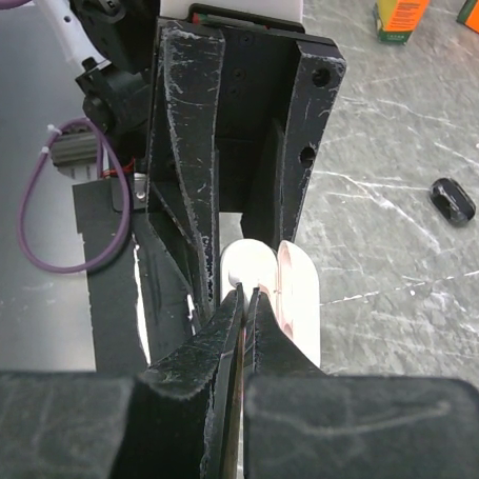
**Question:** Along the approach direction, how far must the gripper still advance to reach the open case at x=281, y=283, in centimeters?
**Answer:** Close to 1.6 centimeters.

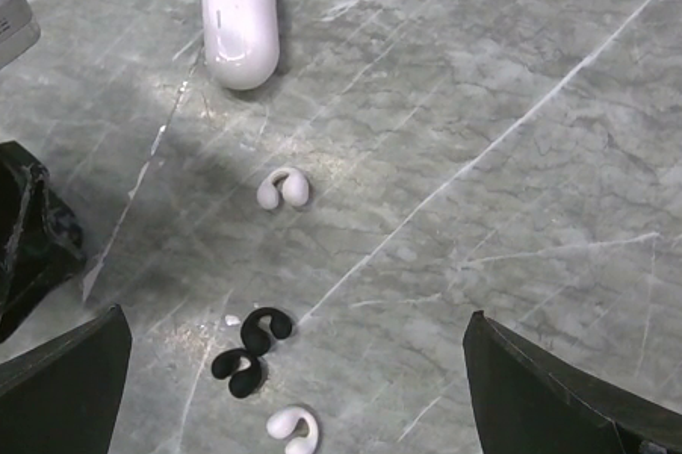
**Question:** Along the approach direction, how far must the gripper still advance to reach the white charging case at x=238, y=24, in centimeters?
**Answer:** Close to 20.7 centimeters.

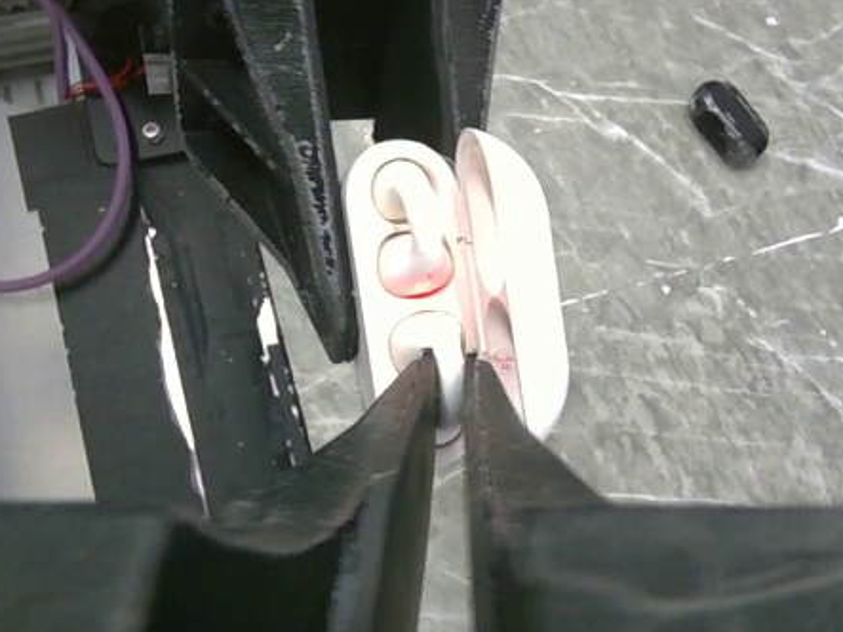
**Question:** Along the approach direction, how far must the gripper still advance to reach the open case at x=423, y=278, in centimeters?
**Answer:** Close to 1.5 centimeters.

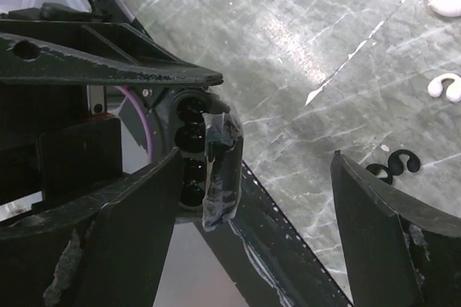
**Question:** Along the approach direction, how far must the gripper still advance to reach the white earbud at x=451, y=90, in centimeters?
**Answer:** Close to 11.1 centimeters.

